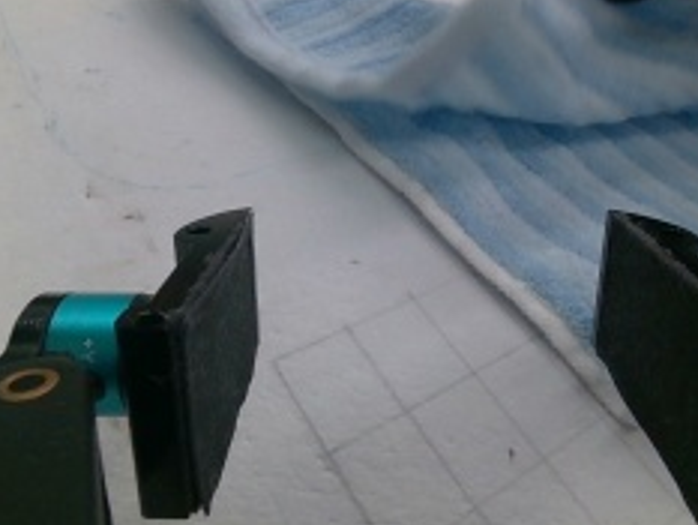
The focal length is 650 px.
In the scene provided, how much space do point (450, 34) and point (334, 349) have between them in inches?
3.91

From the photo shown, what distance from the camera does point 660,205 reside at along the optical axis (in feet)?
0.66

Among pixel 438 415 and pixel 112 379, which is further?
pixel 438 415

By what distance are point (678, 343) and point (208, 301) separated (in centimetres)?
5.9

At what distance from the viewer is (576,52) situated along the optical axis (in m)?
0.20

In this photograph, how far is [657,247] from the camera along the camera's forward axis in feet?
0.29

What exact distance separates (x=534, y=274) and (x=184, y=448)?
12.3 centimetres

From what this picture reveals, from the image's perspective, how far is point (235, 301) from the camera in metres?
0.09

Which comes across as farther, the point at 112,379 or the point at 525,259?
the point at 525,259

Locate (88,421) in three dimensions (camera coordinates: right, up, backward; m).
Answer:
(-0.024, -0.015, -0.062)

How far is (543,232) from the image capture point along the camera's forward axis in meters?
0.19

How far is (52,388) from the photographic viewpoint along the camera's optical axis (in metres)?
0.07

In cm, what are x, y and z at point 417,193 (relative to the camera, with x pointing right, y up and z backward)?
(2.0, 2.0, -19.0)

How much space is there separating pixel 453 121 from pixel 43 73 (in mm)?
129

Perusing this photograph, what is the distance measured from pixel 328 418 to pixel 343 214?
0.201 ft

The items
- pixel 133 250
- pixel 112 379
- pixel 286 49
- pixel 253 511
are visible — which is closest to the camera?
pixel 112 379

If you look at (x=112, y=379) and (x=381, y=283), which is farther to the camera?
(x=381, y=283)

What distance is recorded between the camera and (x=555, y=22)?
0.20m

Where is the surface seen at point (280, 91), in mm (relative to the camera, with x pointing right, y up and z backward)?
(-22, 56, -212)

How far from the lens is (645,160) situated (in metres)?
0.21

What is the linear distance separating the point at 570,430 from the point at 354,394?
0.05 meters

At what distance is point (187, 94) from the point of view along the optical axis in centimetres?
20.3

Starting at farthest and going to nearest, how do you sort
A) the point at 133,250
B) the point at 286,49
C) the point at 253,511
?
the point at 286,49 > the point at 133,250 > the point at 253,511
